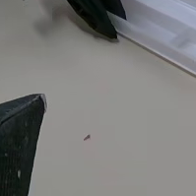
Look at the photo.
| the spot at pixel (x=195, y=81) camera range (cm) | 35 |
| the spot at pixel (x=177, y=19) camera range (cm) | 41 |
| the spot at pixel (x=178, y=33) camera range (cm) | 39 |
| the spot at pixel (x=187, y=29) camera range (cm) | 40 |
| the spot at pixel (x=177, y=82) camera range (cm) | 35 |
| the spot at pixel (x=23, y=191) camera range (cm) | 9 |
